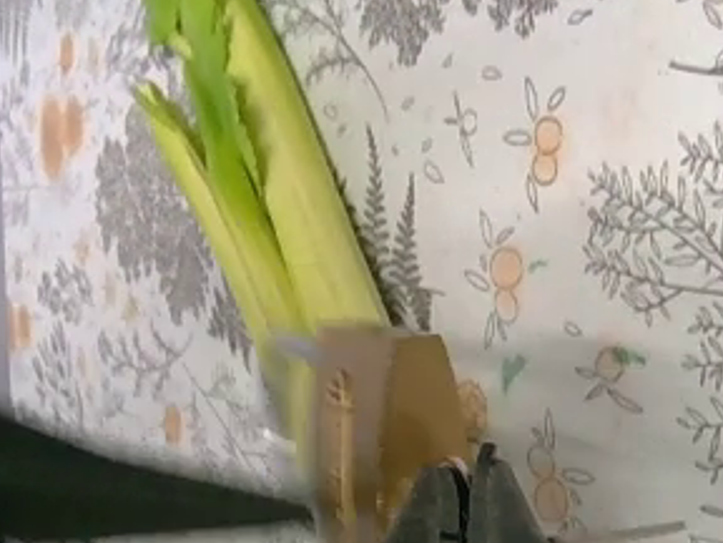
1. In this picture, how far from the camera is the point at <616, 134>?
224 millimeters
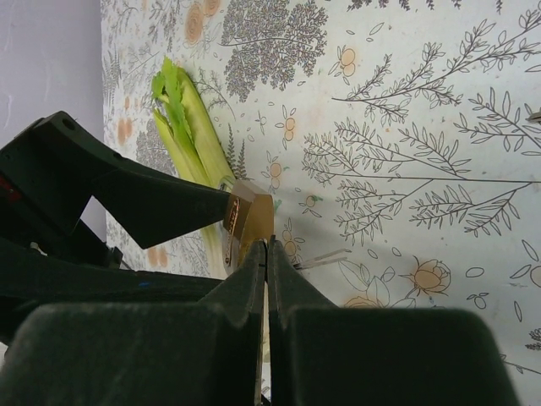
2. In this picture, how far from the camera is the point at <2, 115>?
580 millimeters
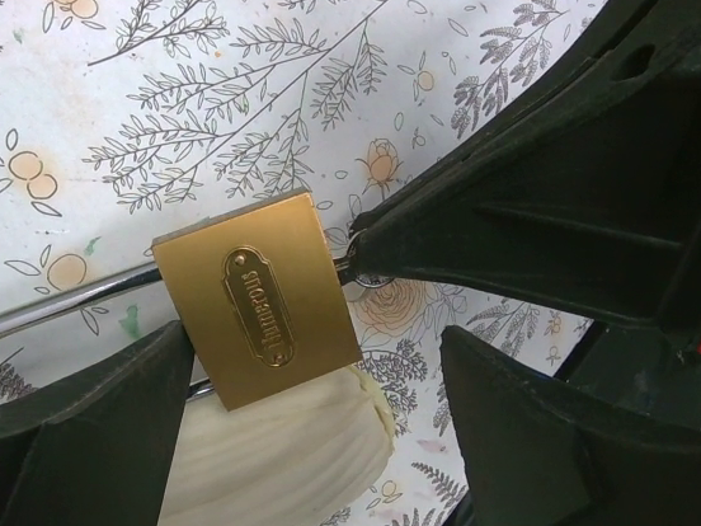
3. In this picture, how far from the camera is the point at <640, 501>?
59 millimeters
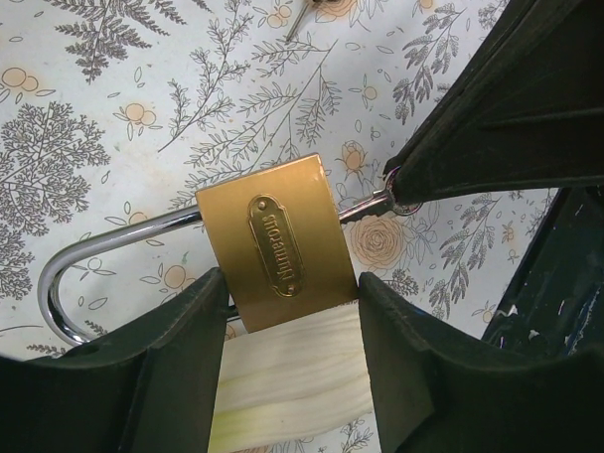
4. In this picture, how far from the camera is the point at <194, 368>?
98 millimeters
